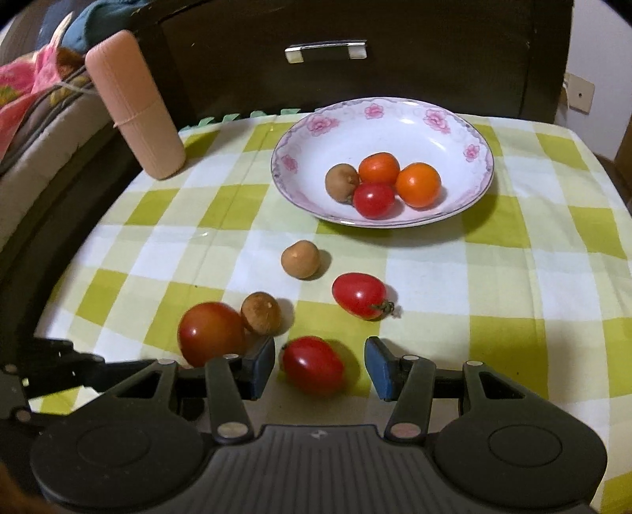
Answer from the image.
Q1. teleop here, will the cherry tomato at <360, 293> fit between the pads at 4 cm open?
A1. Yes

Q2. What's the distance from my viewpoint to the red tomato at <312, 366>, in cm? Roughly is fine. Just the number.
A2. 14

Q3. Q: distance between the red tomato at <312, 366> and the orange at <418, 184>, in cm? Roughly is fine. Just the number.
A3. 14

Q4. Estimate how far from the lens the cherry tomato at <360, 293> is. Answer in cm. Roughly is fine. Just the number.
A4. 17

